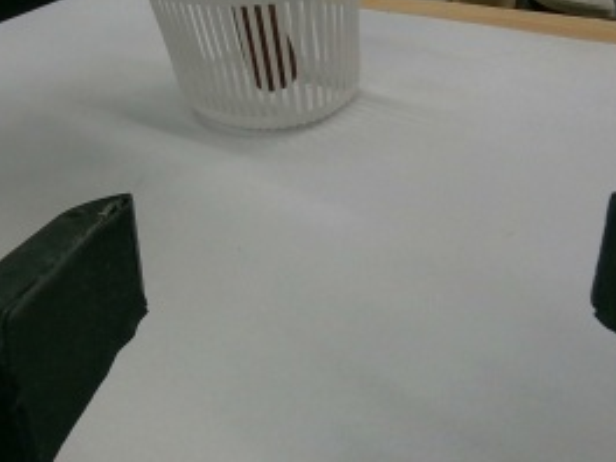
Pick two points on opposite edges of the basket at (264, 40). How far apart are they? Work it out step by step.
Physical span: about 12.0 cm
Edge pixels: (169, 53), (358, 3)
Span in the image = sqrt((358 - 169)^2 + (53 - 3)^2) = 196 px
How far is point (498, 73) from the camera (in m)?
0.348
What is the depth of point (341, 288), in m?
0.213
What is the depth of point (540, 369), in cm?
17.5
